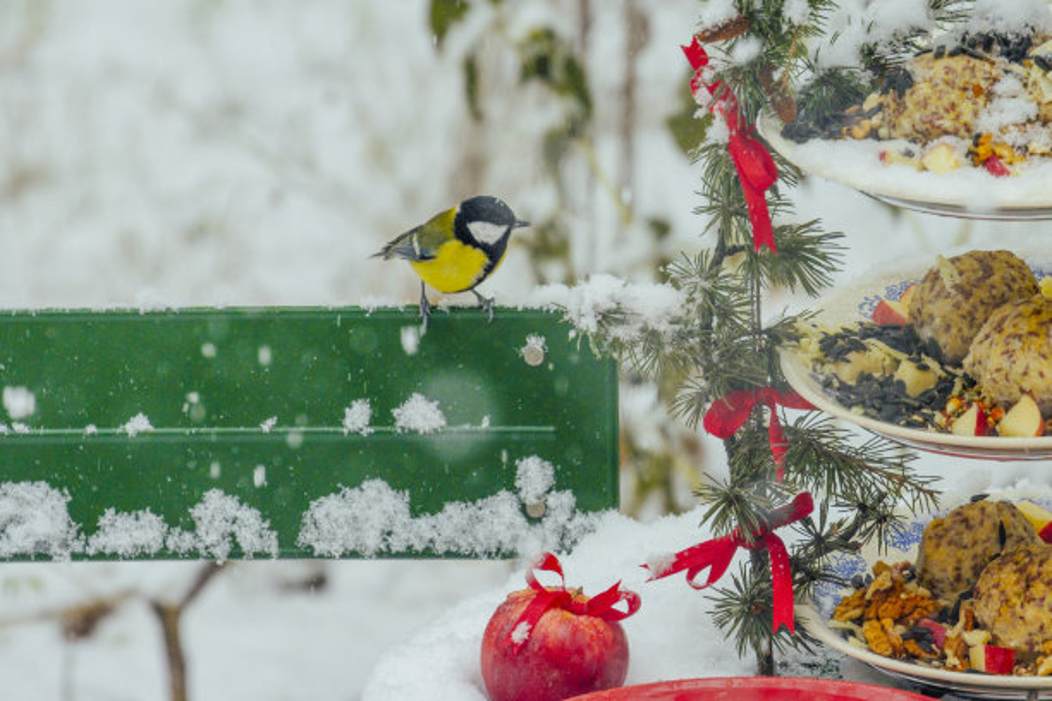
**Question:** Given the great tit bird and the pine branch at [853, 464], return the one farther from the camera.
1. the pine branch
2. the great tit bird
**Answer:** 2

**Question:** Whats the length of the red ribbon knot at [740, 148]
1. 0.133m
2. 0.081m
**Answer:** 1

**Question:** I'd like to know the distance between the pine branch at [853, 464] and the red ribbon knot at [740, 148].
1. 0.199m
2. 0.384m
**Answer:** 1

